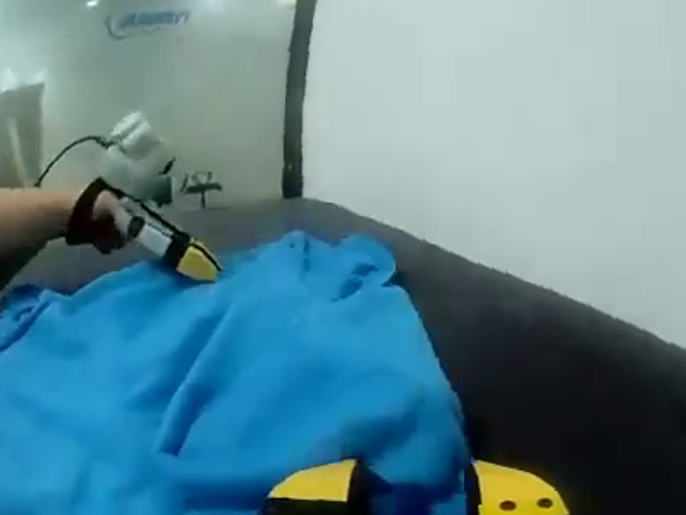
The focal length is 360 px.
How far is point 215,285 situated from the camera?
33.9 centimetres

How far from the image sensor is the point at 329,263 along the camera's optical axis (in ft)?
1.237

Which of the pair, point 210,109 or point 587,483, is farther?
point 210,109

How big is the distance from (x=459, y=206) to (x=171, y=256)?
366 mm

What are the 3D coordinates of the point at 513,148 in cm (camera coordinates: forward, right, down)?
(37.9, 19.2, -13.3)

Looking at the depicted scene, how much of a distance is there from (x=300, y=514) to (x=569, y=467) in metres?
0.132

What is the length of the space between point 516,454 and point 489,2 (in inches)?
19.83

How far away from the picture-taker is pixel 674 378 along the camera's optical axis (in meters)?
0.171

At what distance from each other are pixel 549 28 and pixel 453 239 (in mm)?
318

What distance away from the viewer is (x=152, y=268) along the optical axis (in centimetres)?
35.6

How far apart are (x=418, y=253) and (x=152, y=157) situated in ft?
1.145

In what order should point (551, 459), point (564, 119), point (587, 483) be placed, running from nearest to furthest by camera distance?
point (587, 483), point (551, 459), point (564, 119)

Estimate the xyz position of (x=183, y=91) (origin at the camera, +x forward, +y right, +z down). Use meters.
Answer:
(0.846, -0.451, -0.448)

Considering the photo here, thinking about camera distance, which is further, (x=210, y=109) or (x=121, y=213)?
(x=210, y=109)

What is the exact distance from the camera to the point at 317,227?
2.009 ft

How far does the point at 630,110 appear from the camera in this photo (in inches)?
9.39

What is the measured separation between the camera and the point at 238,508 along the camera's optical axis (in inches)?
4.43

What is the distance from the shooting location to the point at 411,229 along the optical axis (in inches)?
23.16

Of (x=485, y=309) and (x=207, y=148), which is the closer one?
(x=485, y=309)

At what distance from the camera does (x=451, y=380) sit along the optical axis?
206mm

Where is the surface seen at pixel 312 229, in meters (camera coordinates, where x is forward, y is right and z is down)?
(0.600, -0.052, -0.047)

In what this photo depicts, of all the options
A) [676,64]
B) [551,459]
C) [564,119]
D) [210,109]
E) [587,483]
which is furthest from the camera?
[210,109]

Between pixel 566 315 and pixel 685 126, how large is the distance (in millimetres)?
214
